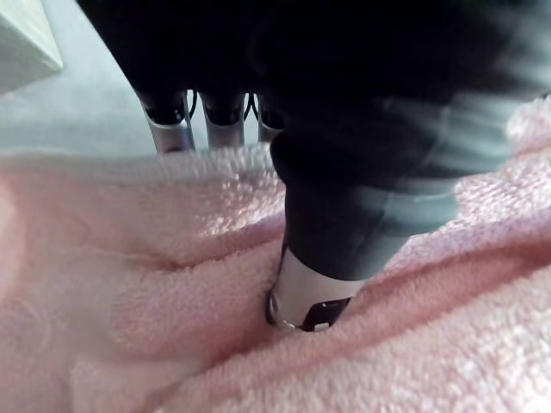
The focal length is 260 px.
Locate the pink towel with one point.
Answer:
(129, 302)

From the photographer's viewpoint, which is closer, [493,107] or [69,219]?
[493,107]

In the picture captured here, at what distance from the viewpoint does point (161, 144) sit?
0.407ft

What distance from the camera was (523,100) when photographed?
5.2 centimetres

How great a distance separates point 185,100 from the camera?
112 mm

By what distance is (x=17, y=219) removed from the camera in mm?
157

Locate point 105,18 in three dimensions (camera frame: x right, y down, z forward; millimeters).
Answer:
(-42, -47, 62)

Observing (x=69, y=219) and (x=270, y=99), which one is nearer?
(x=270, y=99)

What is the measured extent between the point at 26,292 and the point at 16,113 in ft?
0.326

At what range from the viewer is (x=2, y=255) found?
12.7 cm

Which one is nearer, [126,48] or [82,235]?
[126,48]

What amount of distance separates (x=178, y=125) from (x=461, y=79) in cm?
10.1

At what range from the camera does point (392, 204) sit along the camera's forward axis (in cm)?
7.1

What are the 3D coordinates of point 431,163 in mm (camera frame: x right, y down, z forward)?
(38, -13, 67)

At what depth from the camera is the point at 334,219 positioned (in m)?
0.073

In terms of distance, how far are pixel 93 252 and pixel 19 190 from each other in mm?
71

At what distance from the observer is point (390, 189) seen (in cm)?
6.8

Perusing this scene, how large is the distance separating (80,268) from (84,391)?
6.0cm
